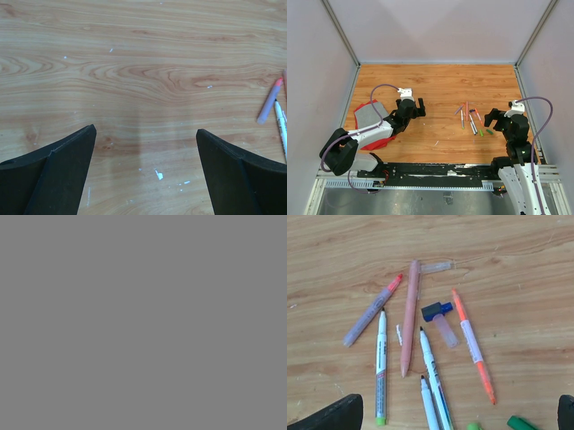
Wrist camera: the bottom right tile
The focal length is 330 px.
**distance from fingertips to the green-ended pen at [435, 386]?
A) 7.3in
B) 10.9in**
A) 7.3in

**Does the orange pen at [474, 346] lie on the left-hand or right-hand side of the gripper?
A) left
B) right**
B) right

